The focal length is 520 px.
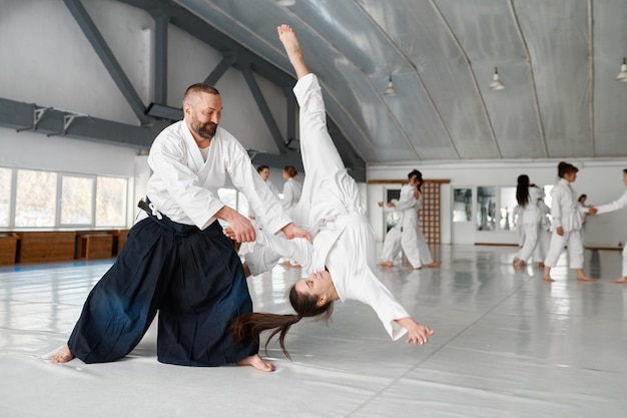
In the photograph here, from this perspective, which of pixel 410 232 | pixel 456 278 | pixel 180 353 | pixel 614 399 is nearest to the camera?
pixel 614 399

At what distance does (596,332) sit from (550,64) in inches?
340

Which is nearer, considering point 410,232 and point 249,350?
point 249,350

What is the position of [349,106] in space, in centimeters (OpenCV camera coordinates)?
(93, -268, 1361)

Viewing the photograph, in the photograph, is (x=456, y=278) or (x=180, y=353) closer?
(x=180, y=353)

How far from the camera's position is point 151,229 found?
2465mm

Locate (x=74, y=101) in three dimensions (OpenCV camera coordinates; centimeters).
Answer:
(-407, -183, 883)

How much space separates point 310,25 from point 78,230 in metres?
5.74

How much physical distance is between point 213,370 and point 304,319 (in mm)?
1235

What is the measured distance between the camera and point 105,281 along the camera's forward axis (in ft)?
7.81

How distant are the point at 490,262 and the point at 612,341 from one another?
585 cm

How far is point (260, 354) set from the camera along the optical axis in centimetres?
262

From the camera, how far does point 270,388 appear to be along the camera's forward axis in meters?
2.05

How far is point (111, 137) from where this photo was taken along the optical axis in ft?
29.0

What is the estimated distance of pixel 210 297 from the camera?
95.6 inches

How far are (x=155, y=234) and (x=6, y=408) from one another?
3.04 ft

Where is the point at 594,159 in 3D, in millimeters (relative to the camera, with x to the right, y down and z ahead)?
(7571, -1323, 13961)

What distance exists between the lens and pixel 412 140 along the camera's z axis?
47.9 feet

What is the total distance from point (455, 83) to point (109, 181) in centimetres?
761

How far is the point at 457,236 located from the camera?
51.6 ft

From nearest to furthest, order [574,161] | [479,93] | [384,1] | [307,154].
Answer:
[307,154], [384,1], [479,93], [574,161]

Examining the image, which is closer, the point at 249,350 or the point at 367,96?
the point at 249,350

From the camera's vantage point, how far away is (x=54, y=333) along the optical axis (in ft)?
9.65
